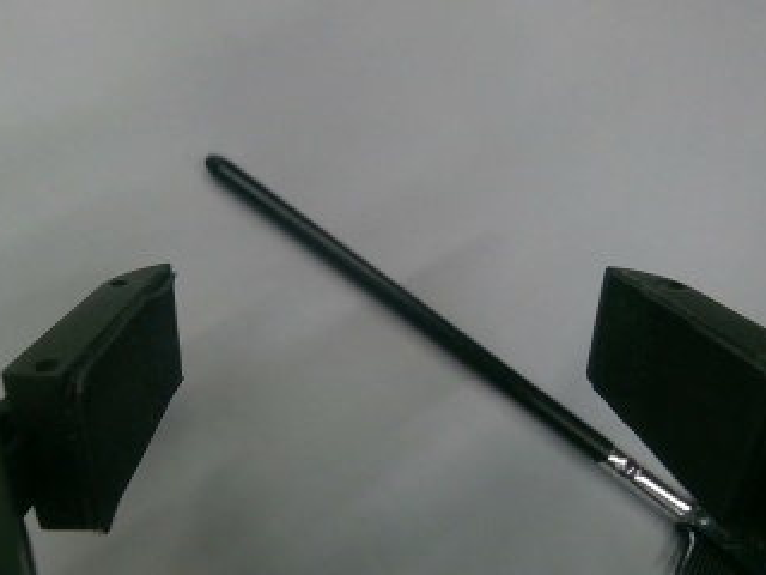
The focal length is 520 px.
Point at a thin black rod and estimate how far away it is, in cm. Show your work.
Location: (288, 219)
Endpoints: (207, 159), (607, 455)
Apparent span = √((607 - 207)² + (455 - 159)²) = 498 px
Actual span ≈ 11.7 cm
Distance = focal length × actual span / apparent span = 520 × 11.7 / 498 = 12.2 cm
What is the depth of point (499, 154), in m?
0.137
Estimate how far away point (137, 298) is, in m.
0.082
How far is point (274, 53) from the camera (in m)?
0.140
